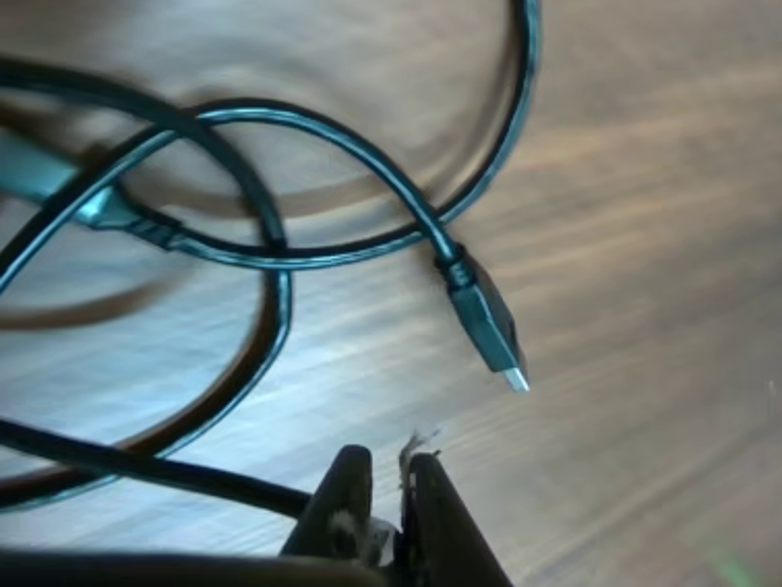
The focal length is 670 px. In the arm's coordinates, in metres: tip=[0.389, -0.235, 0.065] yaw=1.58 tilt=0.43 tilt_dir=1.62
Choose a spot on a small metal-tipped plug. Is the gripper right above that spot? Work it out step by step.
Small metal-tipped plug: pixel (495, 327)
Spot straight below the gripper: (268, 277)
Offset right in the picture ~ 0.058 m
Offset up in the picture ~ -0.025 m
Picture right, in the arm's axes = (cos(yaw), sin(yaw)) = (cos(1.58), sin(1.58)) = (-0.009, 1.000)
Picture up, in the arm's axes = (-sin(yaw), cos(yaw)) = (-1.000, -0.009)
Move = offset right * picture right + offset up * picture up = 0.058 * (-0.009, 1.000) + (-0.025) * (-1.000, -0.009) = (0.024, 0.058) m
Goal = tip + move = (0.389, -0.235) + (0.024, 0.058) = (0.413, -0.177) m
Distance to move = sqrt(0.024**2 + 0.058**2) = 0.063 m
Lined up (within 0.02 m)? 0.063 >= 0.02, so no
